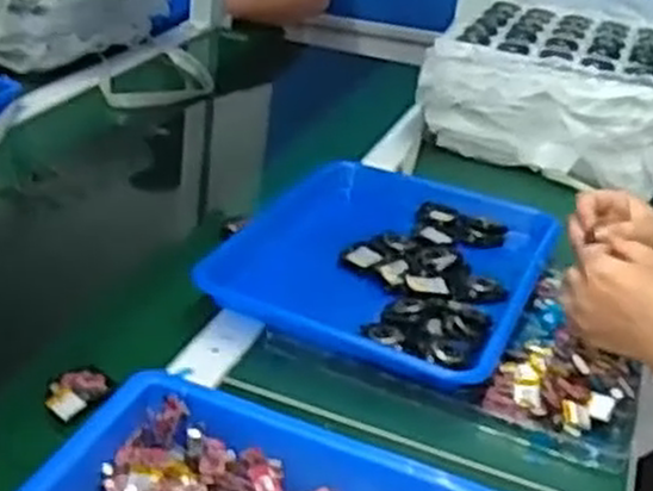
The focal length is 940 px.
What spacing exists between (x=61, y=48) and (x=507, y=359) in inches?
29.80

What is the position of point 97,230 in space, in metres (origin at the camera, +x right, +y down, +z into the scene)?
(-0.477, -0.031, 1.931)

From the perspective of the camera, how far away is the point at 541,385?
0.707m

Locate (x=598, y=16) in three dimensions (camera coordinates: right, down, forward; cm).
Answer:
(36.2, -30.6, 129.6)

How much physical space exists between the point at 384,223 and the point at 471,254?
90 millimetres

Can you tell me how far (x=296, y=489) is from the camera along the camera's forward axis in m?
0.575

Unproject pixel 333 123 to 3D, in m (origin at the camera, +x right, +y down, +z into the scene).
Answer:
(0.011, -0.232, 1.804)

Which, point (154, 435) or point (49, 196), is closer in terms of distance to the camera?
point (154, 435)

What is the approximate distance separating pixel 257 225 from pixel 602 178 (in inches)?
16.91

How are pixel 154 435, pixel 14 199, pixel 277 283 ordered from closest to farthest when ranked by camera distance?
pixel 154 435, pixel 277 283, pixel 14 199

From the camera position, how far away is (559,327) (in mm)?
800

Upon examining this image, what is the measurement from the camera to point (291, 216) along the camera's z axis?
2.947 ft

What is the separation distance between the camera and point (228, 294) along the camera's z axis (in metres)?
0.763

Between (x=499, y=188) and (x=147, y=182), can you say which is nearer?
(x=499, y=188)

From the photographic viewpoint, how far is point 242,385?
69.4 centimetres

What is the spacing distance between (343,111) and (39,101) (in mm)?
774

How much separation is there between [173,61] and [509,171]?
52.9 cm

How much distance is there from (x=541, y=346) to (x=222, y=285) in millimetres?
259

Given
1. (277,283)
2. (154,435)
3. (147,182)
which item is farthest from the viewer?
(147,182)

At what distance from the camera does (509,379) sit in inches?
28.22

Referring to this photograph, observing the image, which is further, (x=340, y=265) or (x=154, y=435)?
(x=340, y=265)

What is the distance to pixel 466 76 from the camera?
110.4 cm

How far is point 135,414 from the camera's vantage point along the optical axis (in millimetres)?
577
